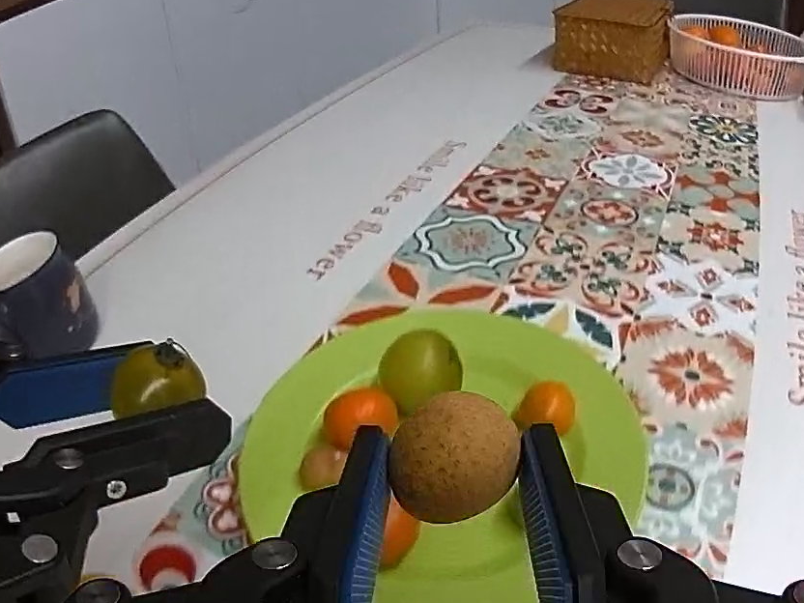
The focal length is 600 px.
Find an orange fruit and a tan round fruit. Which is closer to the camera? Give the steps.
Orange fruit: pixel (357, 408), depth: about 30.3 cm
Tan round fruit: pixel (453, 464), depth: about 10.6 cm
Depths: 10.6 < 30.3
Answer: tan round fruit
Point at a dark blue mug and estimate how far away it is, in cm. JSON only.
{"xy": [29, 285], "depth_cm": 33.9}
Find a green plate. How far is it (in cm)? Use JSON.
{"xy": [464, 587], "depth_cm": 24.7}
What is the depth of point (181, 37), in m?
1.061
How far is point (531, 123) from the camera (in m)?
0.701
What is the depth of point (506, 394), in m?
0.353
